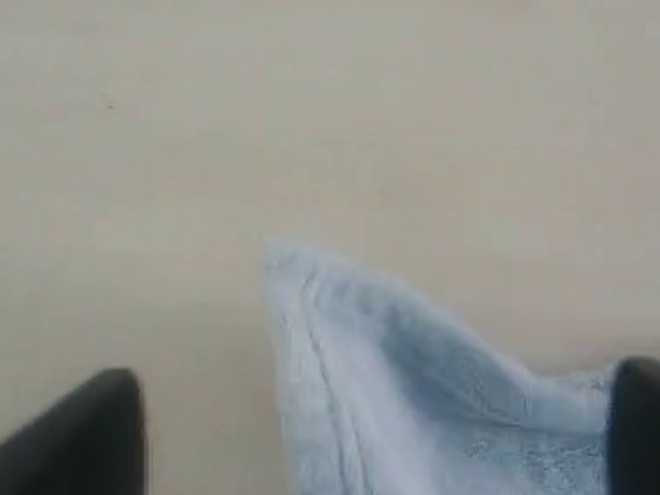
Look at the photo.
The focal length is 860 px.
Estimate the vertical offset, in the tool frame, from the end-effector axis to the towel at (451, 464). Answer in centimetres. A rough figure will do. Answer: 11 centimeters down
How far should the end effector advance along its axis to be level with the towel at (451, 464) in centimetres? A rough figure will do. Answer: 15 centimeters
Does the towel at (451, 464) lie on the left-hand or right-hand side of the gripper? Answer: right
